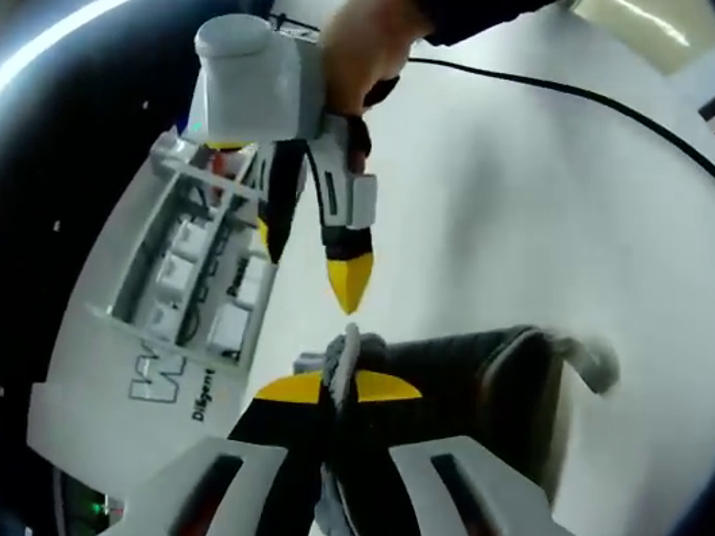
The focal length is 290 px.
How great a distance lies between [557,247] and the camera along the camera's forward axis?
0.417 ft

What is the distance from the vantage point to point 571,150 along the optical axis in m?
0.13

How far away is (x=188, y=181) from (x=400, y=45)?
310.1 centimetres

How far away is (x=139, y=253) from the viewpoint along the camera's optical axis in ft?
6.13

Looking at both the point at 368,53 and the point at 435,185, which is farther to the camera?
the point at 435,185

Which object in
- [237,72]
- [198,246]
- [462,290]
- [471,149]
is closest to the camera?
[237,72]

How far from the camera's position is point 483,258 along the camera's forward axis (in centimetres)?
18.1

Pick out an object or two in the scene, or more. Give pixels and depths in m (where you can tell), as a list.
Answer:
- black cable [599,97]
- grey towel [491,380]
- white table [545,219]: 0.139 m

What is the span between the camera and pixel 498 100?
0.656 feet

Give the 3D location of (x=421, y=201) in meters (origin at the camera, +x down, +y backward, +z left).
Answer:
(-0.067, -0.284, -0.066)

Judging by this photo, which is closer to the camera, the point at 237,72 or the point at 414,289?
the point at 237,72

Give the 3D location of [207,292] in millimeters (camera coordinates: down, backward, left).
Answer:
(261, -2538, 1460)

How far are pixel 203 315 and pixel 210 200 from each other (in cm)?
128.2

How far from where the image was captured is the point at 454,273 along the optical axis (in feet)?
0.67

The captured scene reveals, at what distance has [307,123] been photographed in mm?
143

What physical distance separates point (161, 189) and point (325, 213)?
3.41 meters

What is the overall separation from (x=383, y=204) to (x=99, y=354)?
2919mm

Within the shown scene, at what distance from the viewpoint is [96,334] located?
5.923 feet
